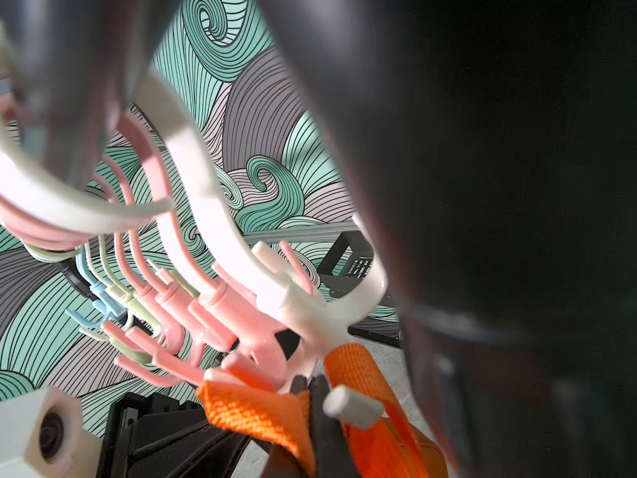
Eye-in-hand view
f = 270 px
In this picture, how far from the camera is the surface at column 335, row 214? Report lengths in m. Somewhere near 0.629 metres.
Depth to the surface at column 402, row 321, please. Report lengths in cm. 7.6 centimetres.
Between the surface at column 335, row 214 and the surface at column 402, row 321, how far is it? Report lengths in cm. It's about 55.8 centimetres.
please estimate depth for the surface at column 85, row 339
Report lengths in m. I'd estimate 0.648 metres.
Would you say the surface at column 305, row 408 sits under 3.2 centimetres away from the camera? Nope.
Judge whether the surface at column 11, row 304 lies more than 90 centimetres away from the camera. Nope.
